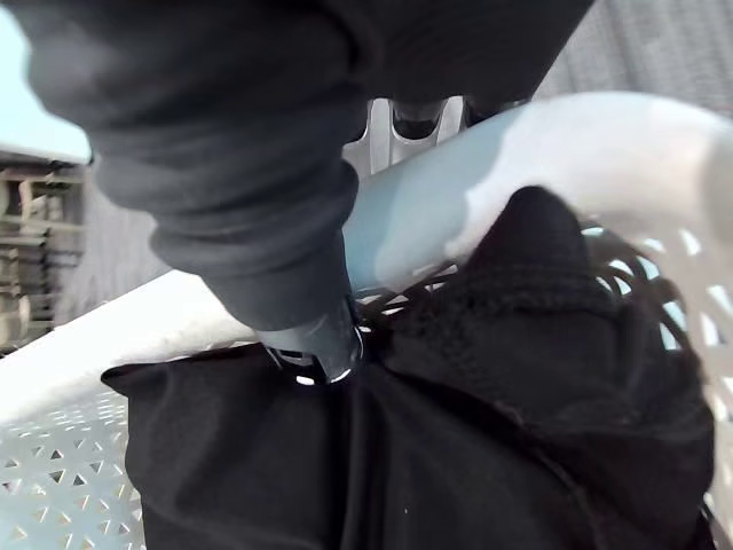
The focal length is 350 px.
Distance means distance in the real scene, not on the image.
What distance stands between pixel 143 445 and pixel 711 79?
29.71 inches

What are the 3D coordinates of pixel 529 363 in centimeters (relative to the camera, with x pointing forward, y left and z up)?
(8.0, -4.0, -1.8)

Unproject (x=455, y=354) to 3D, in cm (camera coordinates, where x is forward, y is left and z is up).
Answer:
(8.4, -2.4, -1.6)

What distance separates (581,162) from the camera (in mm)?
83

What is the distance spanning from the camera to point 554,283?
0.252 ft

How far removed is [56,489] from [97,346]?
0.163 metres

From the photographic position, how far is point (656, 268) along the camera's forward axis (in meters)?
0.090

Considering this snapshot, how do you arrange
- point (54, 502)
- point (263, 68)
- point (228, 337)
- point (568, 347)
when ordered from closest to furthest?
point (263, 68), point (568, 347), point (228, 337), point (54, 502)

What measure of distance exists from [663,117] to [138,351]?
0.517 ft

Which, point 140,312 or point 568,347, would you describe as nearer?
point 568,347

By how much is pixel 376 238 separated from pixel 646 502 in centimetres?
9.1

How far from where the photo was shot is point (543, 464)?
7.9 centimetres

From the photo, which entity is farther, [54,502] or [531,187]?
[54,502]

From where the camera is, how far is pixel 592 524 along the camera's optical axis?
7.8 centimetres

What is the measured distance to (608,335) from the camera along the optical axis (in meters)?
0.078

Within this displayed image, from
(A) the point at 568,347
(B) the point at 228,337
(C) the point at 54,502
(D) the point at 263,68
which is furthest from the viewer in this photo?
(C) the point at 54,502

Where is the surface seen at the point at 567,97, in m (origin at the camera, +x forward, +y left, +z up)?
(0.081, -0.049, 0.045)

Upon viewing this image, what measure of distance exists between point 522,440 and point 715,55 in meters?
0.702

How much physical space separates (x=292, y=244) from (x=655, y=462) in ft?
0.321

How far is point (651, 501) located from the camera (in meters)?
0.080

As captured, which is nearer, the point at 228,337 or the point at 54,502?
the point at 228,337

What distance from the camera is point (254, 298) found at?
0.070m

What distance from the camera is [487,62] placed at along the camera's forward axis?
6.1cm
